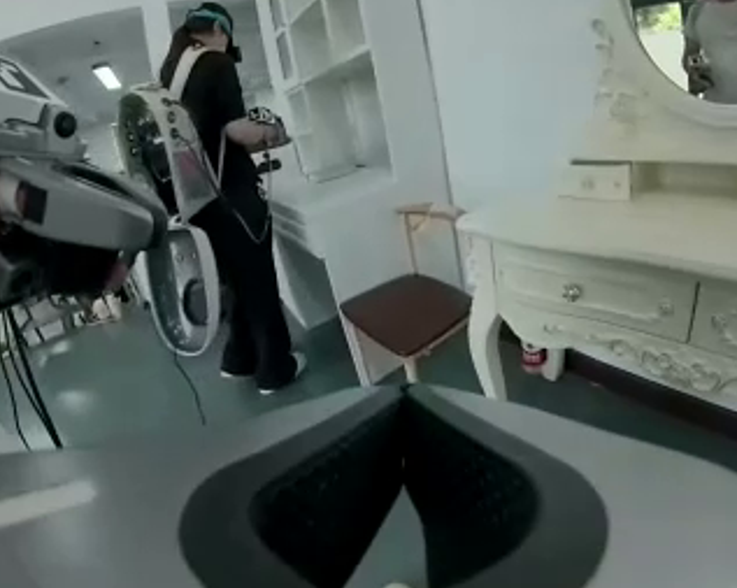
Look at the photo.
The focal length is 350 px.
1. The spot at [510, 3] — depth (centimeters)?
81.3 cm
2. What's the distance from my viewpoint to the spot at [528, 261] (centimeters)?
67.0 cm
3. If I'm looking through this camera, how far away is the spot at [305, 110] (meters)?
1.805 m
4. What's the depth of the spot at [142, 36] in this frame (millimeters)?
2399 mm
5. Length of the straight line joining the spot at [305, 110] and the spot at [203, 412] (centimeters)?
168.8 cm
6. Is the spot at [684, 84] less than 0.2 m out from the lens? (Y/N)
N
